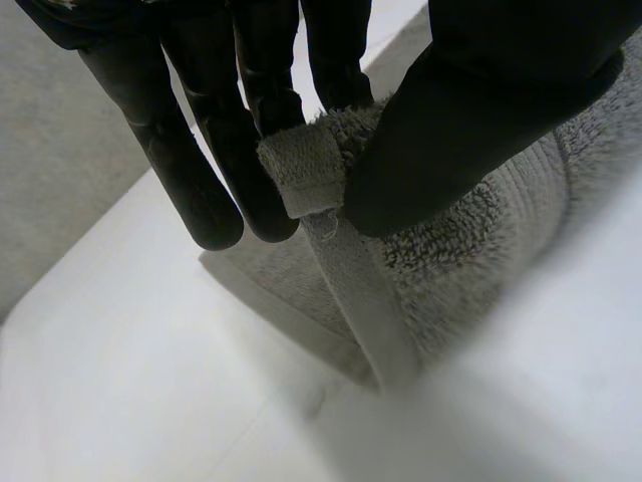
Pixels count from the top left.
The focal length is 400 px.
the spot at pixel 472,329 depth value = 206 mm
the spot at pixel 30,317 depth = 542 mm
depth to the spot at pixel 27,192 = 576 mm
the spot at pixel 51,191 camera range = 593 mm
